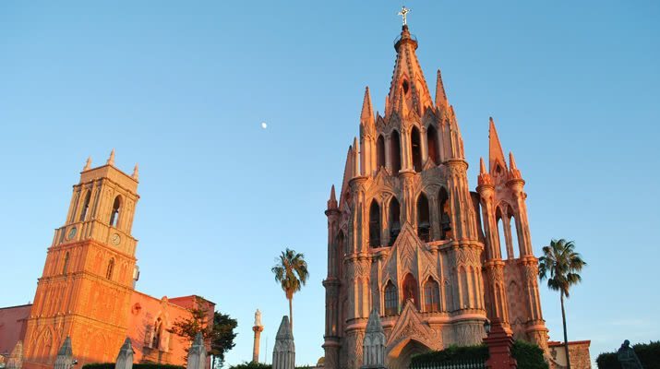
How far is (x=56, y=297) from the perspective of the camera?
1802 inches

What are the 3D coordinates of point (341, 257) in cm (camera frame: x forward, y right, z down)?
(4484, 87, 578)

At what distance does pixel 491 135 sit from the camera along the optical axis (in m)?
49.2

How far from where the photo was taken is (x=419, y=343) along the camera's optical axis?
35.1 m

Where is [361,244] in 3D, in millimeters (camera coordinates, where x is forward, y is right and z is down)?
(39938, 2203, 4244)

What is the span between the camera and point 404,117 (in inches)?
1763

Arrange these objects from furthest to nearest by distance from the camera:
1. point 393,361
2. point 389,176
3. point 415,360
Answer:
point 389,176 > point 393,361 > point 415,360

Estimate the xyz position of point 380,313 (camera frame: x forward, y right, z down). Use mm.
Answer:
(37469, 3343, 8479)

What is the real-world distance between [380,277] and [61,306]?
25.6m

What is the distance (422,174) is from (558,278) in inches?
459

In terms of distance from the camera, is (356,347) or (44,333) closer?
(356,347)

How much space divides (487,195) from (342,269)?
1264cm

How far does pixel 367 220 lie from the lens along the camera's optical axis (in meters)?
41.2

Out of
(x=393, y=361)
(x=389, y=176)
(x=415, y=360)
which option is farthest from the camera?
(x=389, y=176)

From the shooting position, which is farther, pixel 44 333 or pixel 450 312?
pixel 44 333

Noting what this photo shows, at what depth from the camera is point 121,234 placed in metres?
51.2

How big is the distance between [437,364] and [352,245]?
18.9 meters

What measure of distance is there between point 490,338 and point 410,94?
3085 cm

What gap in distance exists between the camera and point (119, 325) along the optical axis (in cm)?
4747

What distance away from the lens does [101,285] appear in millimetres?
46969

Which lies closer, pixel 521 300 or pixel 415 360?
pixel 415 360

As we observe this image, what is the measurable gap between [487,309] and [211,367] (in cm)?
2536

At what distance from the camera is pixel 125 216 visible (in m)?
52.5
